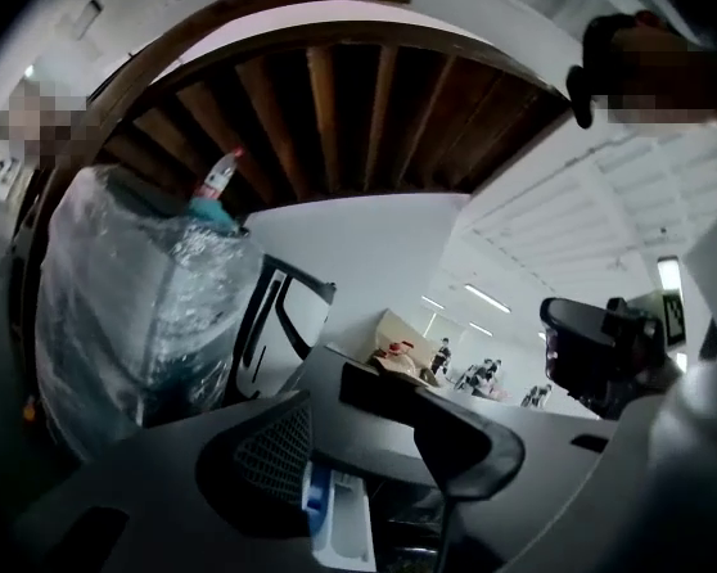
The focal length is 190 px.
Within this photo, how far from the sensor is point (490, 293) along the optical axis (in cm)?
363.6

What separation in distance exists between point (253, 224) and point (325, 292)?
1072mm

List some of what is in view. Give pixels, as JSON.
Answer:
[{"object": "drawer", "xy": [338, 520]}]

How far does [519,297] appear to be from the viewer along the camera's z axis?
3.03m

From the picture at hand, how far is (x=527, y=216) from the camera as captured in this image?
1.57 m

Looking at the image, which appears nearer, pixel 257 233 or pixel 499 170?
pixel 499 170

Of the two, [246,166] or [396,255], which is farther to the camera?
[396,255]

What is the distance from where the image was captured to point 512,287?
2.85 meters

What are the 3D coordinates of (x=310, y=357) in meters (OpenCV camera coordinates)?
(-0.147, 0.216, 0.559)

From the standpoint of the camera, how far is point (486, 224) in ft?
6.85

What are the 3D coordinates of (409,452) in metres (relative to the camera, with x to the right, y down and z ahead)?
(0.087, 0.293, 0.268)

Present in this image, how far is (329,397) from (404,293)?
141.8 centimetres

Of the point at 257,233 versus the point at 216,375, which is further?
the point at 257,233

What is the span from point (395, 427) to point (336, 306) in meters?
1.34

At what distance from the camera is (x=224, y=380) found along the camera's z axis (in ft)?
2.00

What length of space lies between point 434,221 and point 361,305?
3.385 ft

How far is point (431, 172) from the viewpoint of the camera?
1380 mm

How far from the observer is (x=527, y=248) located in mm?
1992
